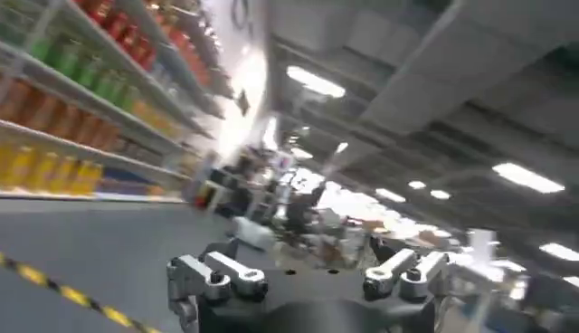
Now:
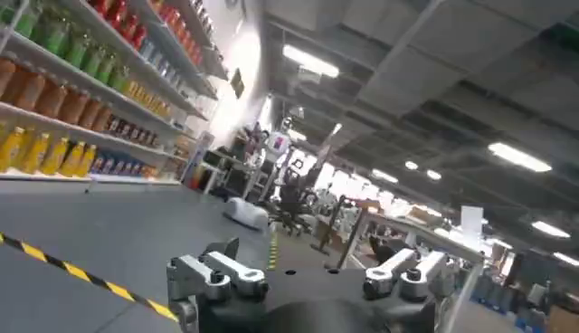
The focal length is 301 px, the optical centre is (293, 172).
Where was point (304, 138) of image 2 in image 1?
[309, 157]
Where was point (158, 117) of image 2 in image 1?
[164, 136]
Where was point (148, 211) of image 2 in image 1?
[151, 230]
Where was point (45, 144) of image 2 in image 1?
[51, 163]
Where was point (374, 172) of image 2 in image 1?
[378, 191]
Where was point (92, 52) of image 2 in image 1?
[102, 74]
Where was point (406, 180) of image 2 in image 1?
[411, 200]
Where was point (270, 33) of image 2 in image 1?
[277, 54]
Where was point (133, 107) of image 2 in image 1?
[140, 126]
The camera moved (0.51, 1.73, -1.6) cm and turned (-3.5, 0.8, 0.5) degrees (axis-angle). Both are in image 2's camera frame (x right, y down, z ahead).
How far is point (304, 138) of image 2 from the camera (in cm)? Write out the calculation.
Match in image 1: (309, 157)
Lens distortion: small
Corrected for the turn = (309, 157) rotated by (3.5, -0.8, -0.5) degrees = (305, 138)
Parallax in x = 305 − 304 = 1 px, too small to triangulate
Depth by eye ≈ 855.5 cm
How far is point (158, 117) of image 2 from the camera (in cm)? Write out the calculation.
Match in image 1: (164, 136)
Lens distortion: small
Corrected for the turn = (164, 136) rotated by (3.5, -0.8, -0.5) degrees = (157, 118)
Parallax in x = 157 − 158 = -1 px, too small to triangulate
Depth by eye ≈ 292.5 cm
